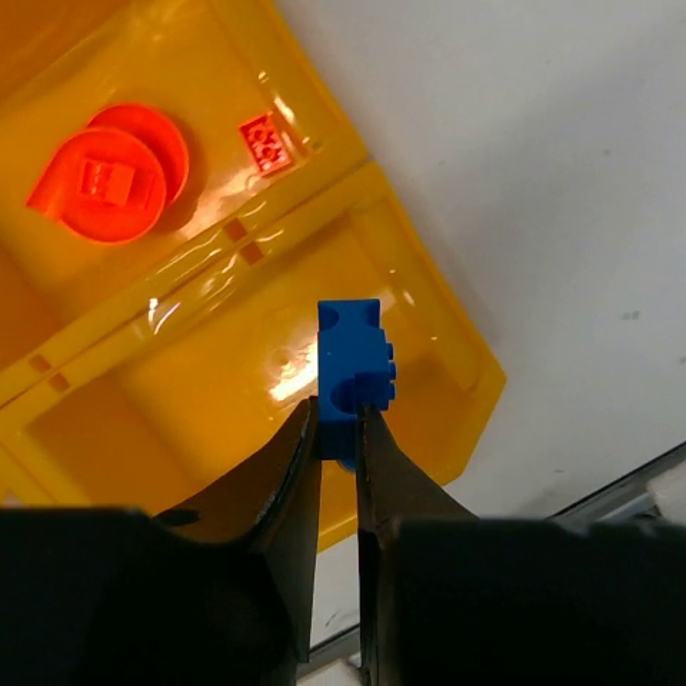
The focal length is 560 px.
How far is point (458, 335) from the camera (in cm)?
24.5
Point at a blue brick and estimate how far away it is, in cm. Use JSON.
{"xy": [356, 350], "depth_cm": 15.0}
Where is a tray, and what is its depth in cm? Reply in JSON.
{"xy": [440, 360], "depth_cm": 24.7}
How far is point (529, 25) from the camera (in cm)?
24.8
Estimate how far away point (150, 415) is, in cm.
28.6
